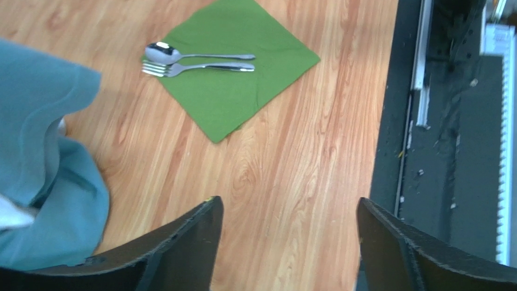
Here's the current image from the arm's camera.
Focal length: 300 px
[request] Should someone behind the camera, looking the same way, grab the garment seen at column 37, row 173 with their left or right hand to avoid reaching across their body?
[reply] left
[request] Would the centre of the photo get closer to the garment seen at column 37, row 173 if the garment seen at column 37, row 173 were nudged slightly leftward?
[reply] no
